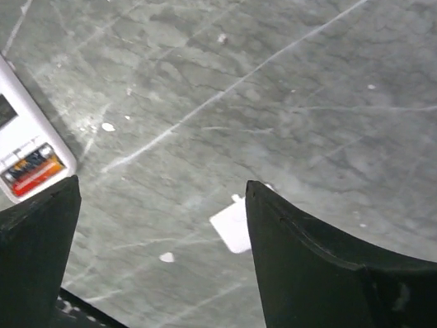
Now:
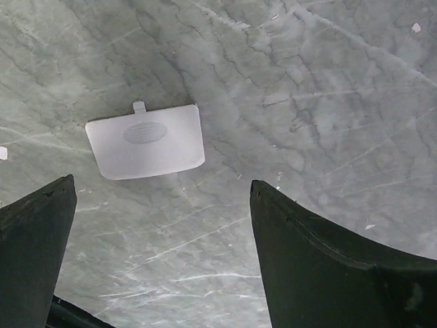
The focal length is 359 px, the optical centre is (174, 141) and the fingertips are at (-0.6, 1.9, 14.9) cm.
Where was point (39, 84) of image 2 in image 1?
[178, 204]
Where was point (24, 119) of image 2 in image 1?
[176, 229]
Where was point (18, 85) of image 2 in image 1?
[168, 208]
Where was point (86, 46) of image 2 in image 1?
[195, 173]
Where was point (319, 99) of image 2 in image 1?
[344, 150]
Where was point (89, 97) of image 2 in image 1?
[206, 202]
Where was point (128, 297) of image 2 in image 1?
out of view
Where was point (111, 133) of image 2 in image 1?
[226, 219]
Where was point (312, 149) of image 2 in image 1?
[366, 185]
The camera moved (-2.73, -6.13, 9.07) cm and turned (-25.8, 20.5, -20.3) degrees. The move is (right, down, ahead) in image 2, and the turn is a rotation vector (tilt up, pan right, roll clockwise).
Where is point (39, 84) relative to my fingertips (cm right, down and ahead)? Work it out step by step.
In image 1: (178, 204)
Lens distortion: small
Without the rotation = (178, 204) rotated by (25.8, -20.5, 20.3) degrees = (49, 12)
Shift in y = 12 - 84 = -72 px
Pixels from centre = 12 - 141 = -129 px
Depth = (focal length * move down - pixels from centre * move ahead) / shift = (359 * (-6.13) - (-129) * 9.07) / (-72) = (-2200.67 - (-1170.03)) / (-72) = -1030.64 / (-72) = 14.3 cm
Right of the camera = (x - centre x) * depth / focal length = (39 - 174) * 14.3 / 359 = -5.4 cm
Down from the camera = (y - centre y) * depth / focal length = (84 - 141) * 14.3 / 359 = -2.3 cm
From the fingertips = (right, down, depth) - fingertips = (-5.4, -2.3, 14.3) - (-0.6, 1.9, 14.9) = (-4.8, -4.2, -0.6) cm
Between the fingers? no
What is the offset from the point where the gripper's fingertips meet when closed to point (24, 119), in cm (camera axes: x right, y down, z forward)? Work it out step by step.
In image 1: (176, 229)
Lens distortion: small
Without the rotation = (176, 229) rotated by (25.8, -20.5, 20.3) degrees = (39, 37)
Shift in y = 37 - 119 = -82 px
Pixels from centre = 37 - 141 = -104 px
Depth = (focal length * move down - pixels from centre * move ahead) / shift = (359 * (-6.13) - (-104) * 9.07) / (-82) = (-2200.67 - (-943.28)) / (-82) = -1257.39 / (-82) = 15.3 cm
Right of the camera = (x - centre x) * depth / focal length = (24 - 174) * 15.3 / 359 = -6.4 cm
Down from the camera = (y - centre y) * depth / focal length = (119 - 141) * 15.3 / 359 = -0.9 cm
From the fingertips = (right, down, depth) - fingertips = (-6.4, -0.9, 15.3) - (-0.6, 1.9, 14.9) = (-5.8, -2.8, 0.4) cm
Between the fingers? no
